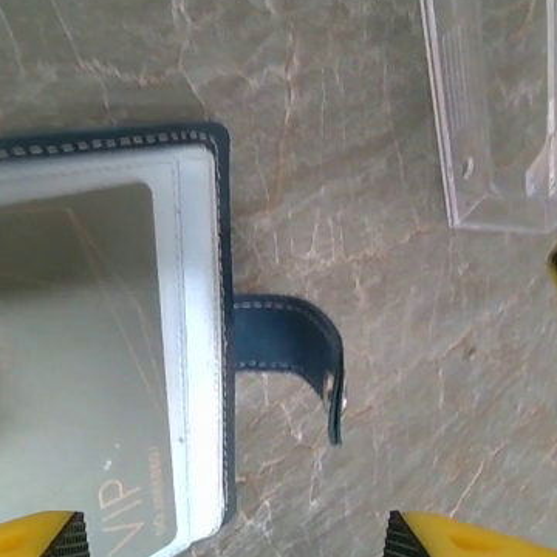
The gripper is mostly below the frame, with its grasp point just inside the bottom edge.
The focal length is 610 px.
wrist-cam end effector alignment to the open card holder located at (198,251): Left by 0.8 cm, up by 2.8 cm.
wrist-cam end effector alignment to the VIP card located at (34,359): Left by 3.6 cm, up by 1.7 cm.
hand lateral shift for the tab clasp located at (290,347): Right by 1.5 cm.
